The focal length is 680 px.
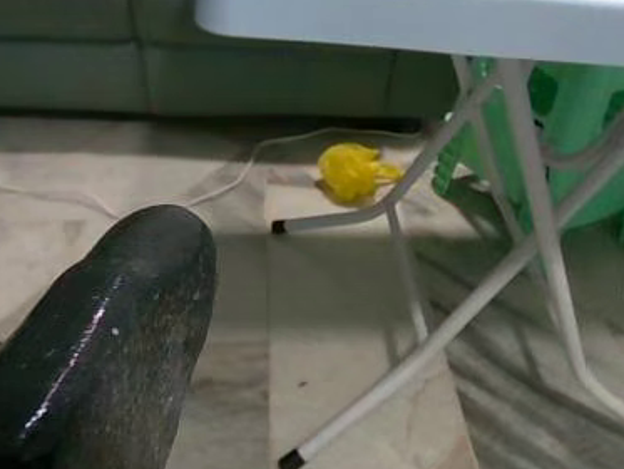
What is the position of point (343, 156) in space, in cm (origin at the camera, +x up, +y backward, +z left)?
(16.0, -138.9, -6.6)

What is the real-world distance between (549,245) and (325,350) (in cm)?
45.5

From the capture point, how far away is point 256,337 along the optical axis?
1.128 meters

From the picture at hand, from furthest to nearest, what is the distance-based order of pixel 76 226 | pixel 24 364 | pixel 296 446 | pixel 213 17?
pixel 76 226, pixel 296 446, pixel 213 17, pixel 24 364

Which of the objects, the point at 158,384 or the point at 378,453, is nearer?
the point at 158,384

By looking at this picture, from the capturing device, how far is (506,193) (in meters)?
1.236

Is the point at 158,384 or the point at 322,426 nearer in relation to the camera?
the point at 158,384

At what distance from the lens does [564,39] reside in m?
0.400

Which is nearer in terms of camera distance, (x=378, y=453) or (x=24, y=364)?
(x=24, y=364)

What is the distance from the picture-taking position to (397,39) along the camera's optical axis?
1.293 feet

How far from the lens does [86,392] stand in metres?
0.064

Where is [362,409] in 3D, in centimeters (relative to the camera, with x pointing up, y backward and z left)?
(-24.4, -95.6, -7.1)

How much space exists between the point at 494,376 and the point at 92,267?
1.093m

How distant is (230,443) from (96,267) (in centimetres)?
95.0

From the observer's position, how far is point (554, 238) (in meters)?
0.784

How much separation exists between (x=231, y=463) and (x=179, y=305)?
0.926 m

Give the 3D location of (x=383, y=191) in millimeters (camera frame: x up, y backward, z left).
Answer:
(88, -1405, -151)

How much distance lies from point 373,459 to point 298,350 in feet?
0.724

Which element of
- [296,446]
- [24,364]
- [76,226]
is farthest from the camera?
[76,226]

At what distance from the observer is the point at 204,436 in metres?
0.986

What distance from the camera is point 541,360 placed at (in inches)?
44.53

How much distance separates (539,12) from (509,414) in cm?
79.2

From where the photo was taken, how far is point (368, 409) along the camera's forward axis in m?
0.959
